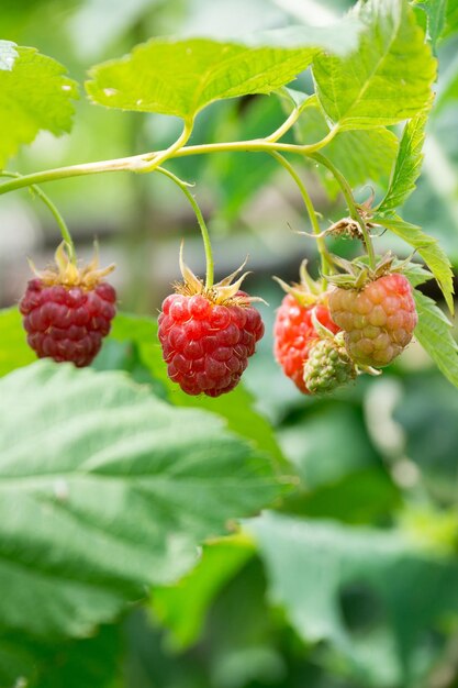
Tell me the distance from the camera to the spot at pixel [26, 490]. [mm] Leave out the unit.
280
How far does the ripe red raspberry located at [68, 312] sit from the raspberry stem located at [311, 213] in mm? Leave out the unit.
57
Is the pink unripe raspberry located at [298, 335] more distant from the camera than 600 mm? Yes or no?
No.
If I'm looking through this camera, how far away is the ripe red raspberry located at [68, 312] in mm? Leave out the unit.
357
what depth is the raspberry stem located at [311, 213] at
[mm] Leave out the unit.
339
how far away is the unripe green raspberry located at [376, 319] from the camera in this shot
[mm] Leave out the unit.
321
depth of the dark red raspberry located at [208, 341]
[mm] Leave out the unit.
338
